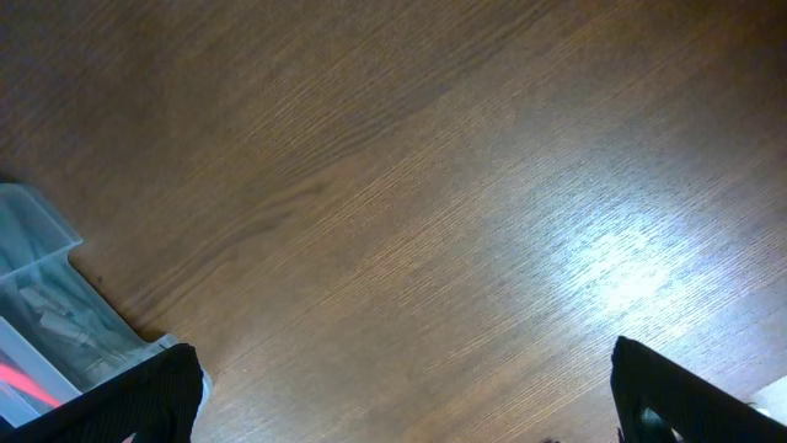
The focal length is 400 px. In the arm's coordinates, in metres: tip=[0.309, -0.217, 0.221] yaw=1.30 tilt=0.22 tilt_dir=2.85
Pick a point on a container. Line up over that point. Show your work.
Container: pixel (69, 343)
Where the gripper would land: (390, 203)
Error right in the image: about -0.265 m
Error up in the image: about -0.116 m
Image right, in the arm's axes = (cos(yaw), sin(yaw)) = (cos(1.30), sin(1.30)) = (0.267, 0.964)
Image up, in the arm's axes = (-sin(yaw), cos(yaw)) = (-0.964, 0.267)
Move = error right * image right + error up * image up = -0.265 * (0.267, 0.964) + (-0.116) * (-0.964, 0.267) = (0.041, -0.286) m
Goal = tip + move = (0.309, -0.217) + (0.041, -0.286) = (0.350, -0.503) m
Distance to move = sqrt(0.041^2 + (-0.286)^2) = 0.289 m
Lined up before moving (within 0.02 m)? 0.289 >= 0.02, so no
